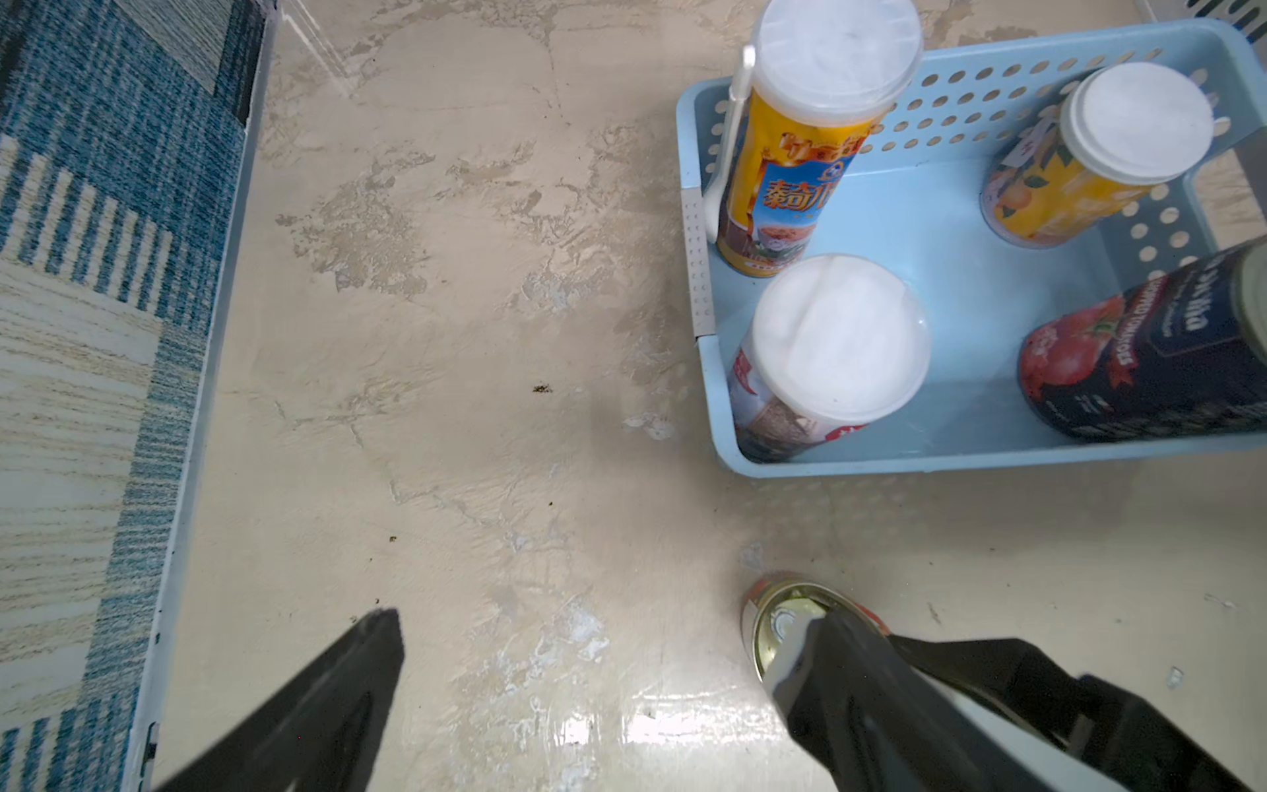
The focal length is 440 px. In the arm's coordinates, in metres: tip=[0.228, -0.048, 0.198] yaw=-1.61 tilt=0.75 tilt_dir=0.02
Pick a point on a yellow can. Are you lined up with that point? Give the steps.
Yellow can: pixel (1128, 133)
Going straight down, the gripper lands at: (631, 562)
Offset right in the picture ~ 0.262 m
Offset up in the picture ~ 0.202 m
Picture right, in the arm's axes = (cos(yaw), sin(yaw)) = (cos(-1.61), sin(-1.61)) = (-0.039, -0.999)
Picture up, in the arm's axes = (-sin(yaw), cos(yaw)) = (0.999, -0.039)
Move = offset right * picture right + offset up * picture up = 0.262 * (-0.039, -0.999) + 0.202 * (0.999, -0.039) = (0.192, -0.270) m
New position = tip + move = (0.228, -0.048) + (0.192, -0.270) = (0.420, -0.318) m
Distance to move = sqrt(0.192**2 + (-0.270)**2) = 0.331 m
Lined up (within 0.02 m)? 0.331 >= 0.02, so no
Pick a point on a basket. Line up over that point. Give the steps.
Basket: pixel (899, 216)
Going straight down, the gripper lands at: (631, 562)
Offset right in the picture ~ 0.192 m
Offset up in the picture ~ 0.215 m
Picture right, in the arm's axes = (cos(yaw), sin(yaw)) = (cos(-1.61), sin(-1.61)) = (-0.039, -0.999)
Picture up, in the arm's axes = (-sin(yaw), cos(yaw)) = (0.999, -0.039)
Move = offset right * picture right + offset up * picture up = 0.192 * (-0.039, -0.999) + 0.215 * (0.999, -0.039) = (0.207, -0.200) m
New position = tip + move = (0.228, -0.048) + (0.207, -0.200) = (0.435, -0.248) m
Distance to move = sqrt(0.207**2 + (-0.200)**2) = 0.288 m
Lined up before the move (within 0.02 m)? 0.288 >= 0.02, so no
